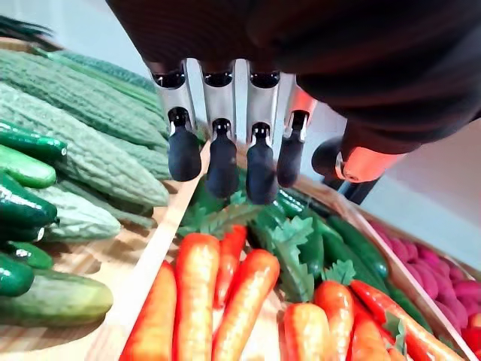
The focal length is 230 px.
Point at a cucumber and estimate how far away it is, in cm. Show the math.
Position in the image: (61, 300)
Endpoints: (56, 271), (56, 326)
Apparent size = 326 - 271 = 55 px
True size: about 3.0 cm
Distance from the camera = focal length * true size / apparent size = 230 * 3.0 / 55 = 12.5 cm
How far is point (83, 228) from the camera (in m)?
0.156
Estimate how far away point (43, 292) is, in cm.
12.3
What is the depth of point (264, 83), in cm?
10.3
